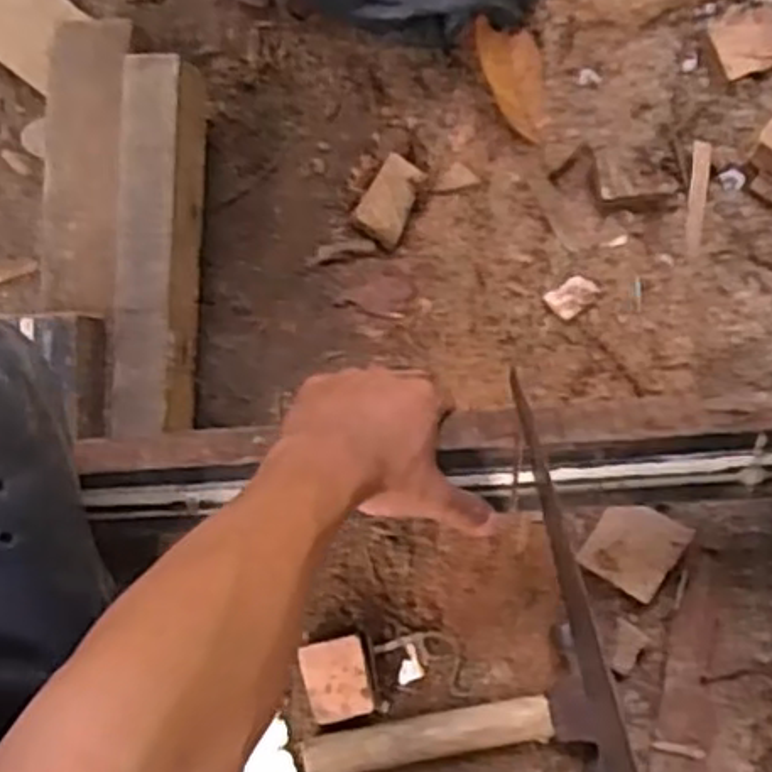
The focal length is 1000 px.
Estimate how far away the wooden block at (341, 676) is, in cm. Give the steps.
Opposite edges: (325, 640), (346, 724)
Real span ≈ 6.0 cm
Span in pixels = √((346 − 325)² + (724 − 640)²) = 87 px
Depth = focal length × real span / span in pixels = 1000 × 6.0 / 87 = 69.0 cm
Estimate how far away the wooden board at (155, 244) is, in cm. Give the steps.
Opposite edges: (165, 53), (148, 438)
Real span ≈ 25.2 cm
Span in pixels = √((165 − 148)² + (438 − 53)²) = 385 px
Depth = focal length × real span / span in pixels = 1000 × 25.2 / 385 = 65.5 cm
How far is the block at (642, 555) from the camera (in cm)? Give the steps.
Opposite edges: (596, 520), (675, 570)
Real span ≈ 6.3 cm
Span in pixels = √((675 − 596)² + (570 − 520)²) = 93 px
Depth = focal length × real span / span in pixels = 1000 × 6.3 / 93 = 67.7 cm
